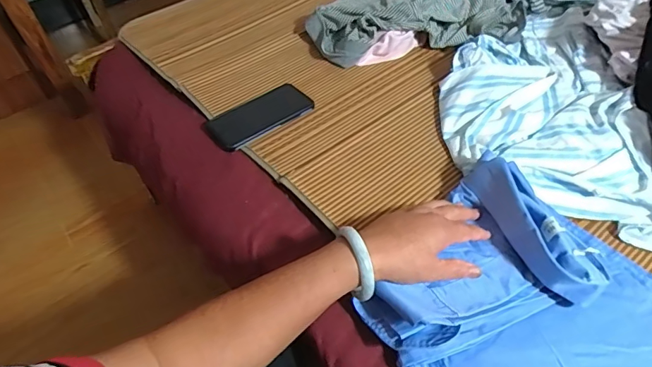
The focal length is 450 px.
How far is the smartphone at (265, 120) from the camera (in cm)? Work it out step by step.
Edge pixels: (212, 140), (302, 92)
Actual span parallel to the image plane ≈ 16.1 cm
Span in the image = √((302 − 212)² + (140 − 92)²) = 102 px
Distance from the camera = focal length × actual span ÷ span in the image = 450 × 16.1 ÷ 102 = 71.0 cm
